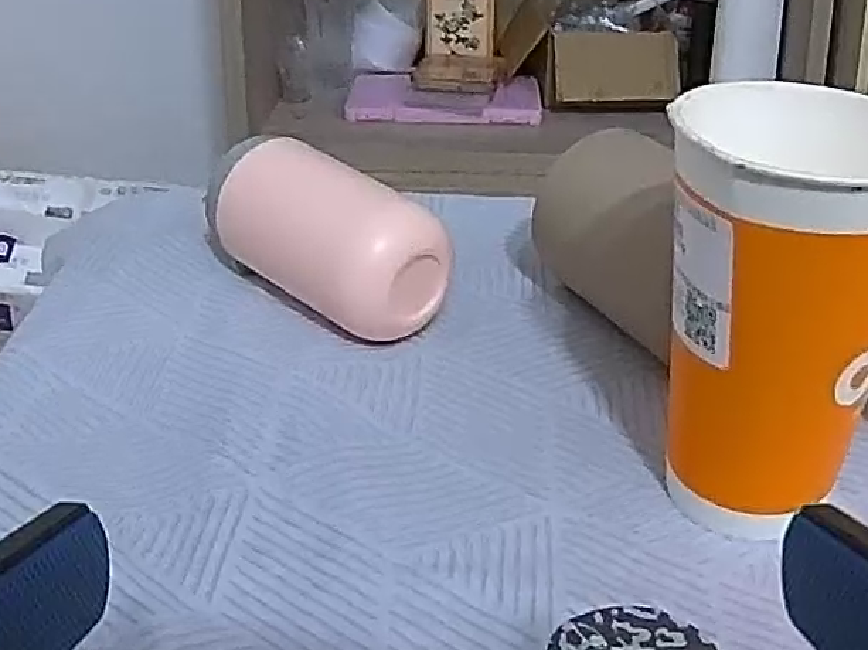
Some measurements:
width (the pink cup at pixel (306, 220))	5.8 centimeters
